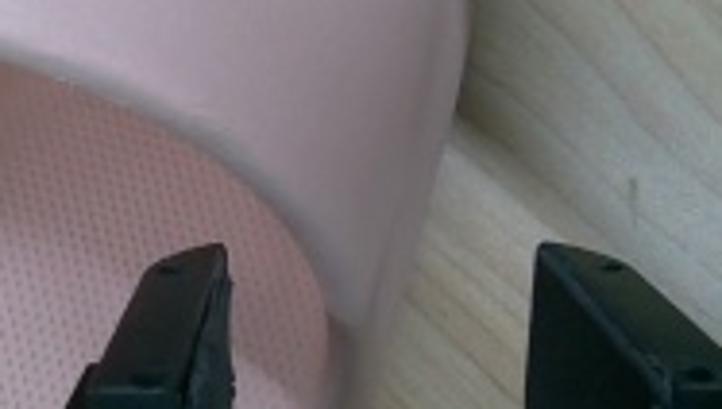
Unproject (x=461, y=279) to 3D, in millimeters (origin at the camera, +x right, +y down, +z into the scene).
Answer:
(19, 15, 166)

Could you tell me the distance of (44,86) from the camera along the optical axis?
142mm

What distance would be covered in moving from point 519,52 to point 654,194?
3.9cm

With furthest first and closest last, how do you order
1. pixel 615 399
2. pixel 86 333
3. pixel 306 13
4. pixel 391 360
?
1. pixel 391 360
2. pixel 86 333
3. pixel 306 13
4. pixel 615 399

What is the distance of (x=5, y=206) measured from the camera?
134 millimetres

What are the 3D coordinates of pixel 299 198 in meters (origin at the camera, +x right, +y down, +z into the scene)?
(-0.007, -0.001, 0.093)

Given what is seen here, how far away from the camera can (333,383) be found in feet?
0.41

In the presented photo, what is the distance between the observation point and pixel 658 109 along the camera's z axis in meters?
0.17

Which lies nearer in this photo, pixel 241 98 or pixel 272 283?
pixel 241 98

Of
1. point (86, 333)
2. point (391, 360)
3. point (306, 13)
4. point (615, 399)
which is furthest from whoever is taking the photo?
point (391, 360)

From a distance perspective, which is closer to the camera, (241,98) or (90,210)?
(241,98)

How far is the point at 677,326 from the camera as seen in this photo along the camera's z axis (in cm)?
8.2

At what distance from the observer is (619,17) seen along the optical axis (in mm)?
176

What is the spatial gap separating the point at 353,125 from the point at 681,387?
4.9cm

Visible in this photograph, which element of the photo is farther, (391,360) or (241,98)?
(391,360)

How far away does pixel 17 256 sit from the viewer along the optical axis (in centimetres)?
13.2

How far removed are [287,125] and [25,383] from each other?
0.225 feet

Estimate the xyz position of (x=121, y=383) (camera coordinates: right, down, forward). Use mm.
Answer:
(-21, 16, 71)

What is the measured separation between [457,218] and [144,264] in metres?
0.06

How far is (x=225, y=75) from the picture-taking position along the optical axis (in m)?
0.09

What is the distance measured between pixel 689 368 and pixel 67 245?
0.322ft

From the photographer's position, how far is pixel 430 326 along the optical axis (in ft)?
0.54
